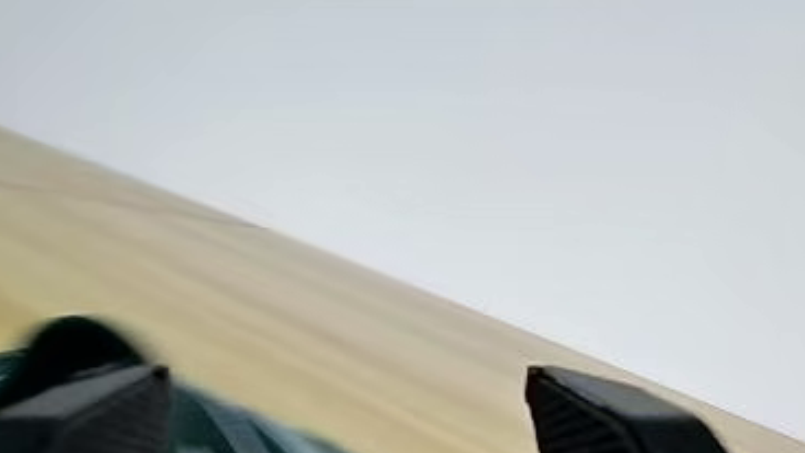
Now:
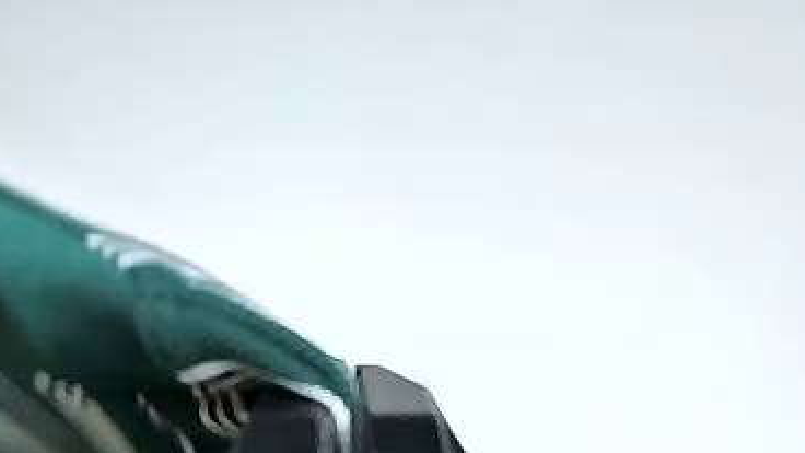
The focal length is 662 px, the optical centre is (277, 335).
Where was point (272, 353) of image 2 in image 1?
moved
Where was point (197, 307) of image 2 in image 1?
moved
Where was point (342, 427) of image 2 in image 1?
moved
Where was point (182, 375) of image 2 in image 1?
on the gripper
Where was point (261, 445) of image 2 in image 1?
on the gripper
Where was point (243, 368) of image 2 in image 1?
on the gripper
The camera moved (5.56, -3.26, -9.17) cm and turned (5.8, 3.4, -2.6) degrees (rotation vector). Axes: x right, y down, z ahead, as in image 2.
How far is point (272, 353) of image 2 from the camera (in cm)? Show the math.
Same point in image 1: it moved, so can't triangulate
Depth by eye ≈ 8.3 cm
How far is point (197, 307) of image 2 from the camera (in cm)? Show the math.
Same point in image 1: it moved, so can't triangulate
Depth by eye ≈ 8.5 cm
